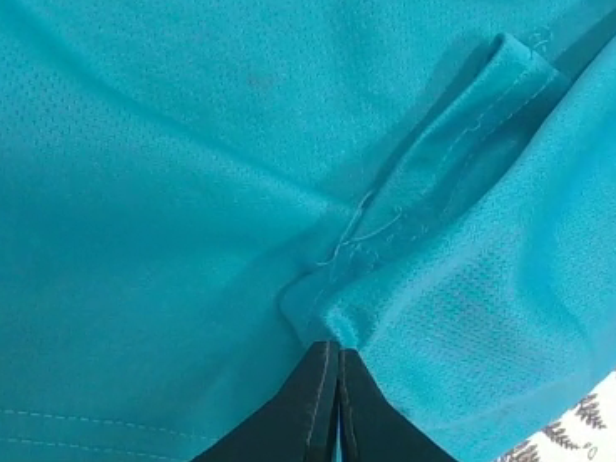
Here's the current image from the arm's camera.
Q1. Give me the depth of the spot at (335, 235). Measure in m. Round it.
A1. Its depth is about 0.18 meters.

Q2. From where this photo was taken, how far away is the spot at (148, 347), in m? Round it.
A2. Estimated at 0.17 meters.

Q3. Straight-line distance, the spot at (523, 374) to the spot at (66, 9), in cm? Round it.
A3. Looks like 15 centimeters.

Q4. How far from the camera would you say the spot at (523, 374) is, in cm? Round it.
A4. Estimated at 19 centimeters.

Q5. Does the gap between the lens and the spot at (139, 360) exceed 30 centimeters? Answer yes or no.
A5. No.

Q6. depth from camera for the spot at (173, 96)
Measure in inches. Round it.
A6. Somewhere near 6 inches.

